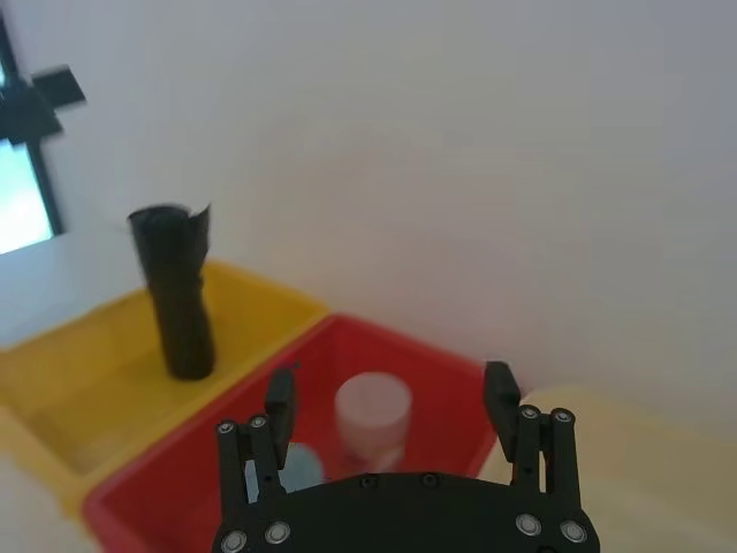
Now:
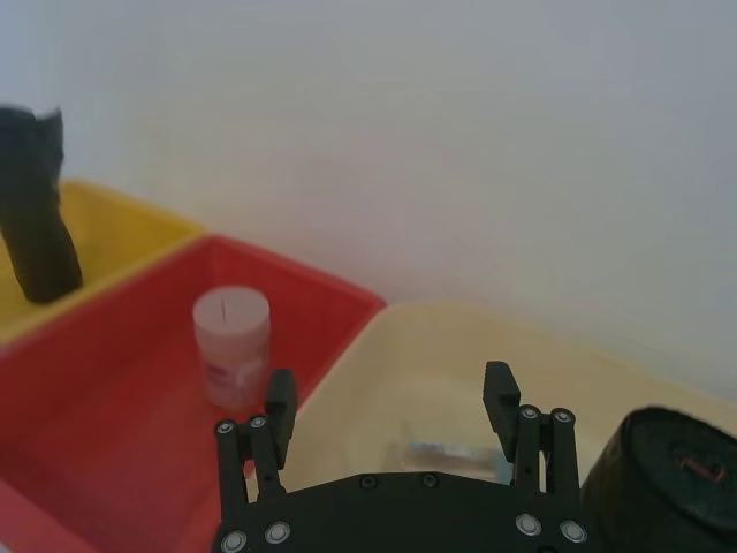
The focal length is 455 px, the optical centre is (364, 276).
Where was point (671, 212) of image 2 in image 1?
out of view
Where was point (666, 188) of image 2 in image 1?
out of view
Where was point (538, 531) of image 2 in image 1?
on the gripper
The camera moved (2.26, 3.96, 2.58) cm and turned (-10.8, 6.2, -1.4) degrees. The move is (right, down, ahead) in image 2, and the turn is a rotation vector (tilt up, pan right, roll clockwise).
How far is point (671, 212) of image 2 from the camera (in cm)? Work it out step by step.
In image 1: out of view, so can't triangulate
Estimated depth ~ 26.8 cm
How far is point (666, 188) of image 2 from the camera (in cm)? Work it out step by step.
In image 1: out of view, so can't triangulate
Estimated depth ~ 26.3 cm
